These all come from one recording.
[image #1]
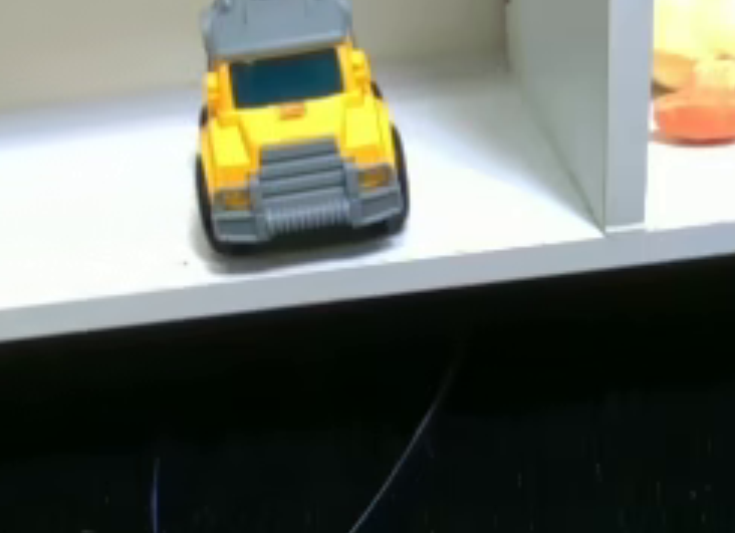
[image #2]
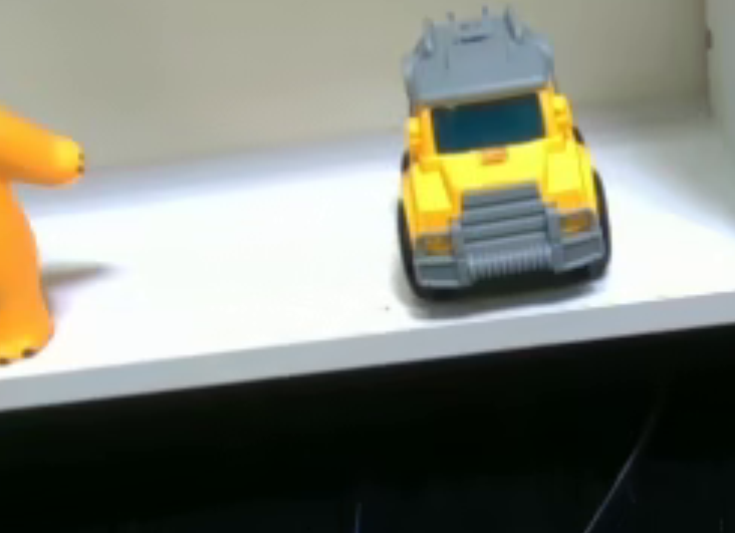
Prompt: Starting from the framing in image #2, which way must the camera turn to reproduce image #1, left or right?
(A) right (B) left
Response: (A)

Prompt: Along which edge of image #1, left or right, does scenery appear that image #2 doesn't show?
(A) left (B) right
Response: (B)

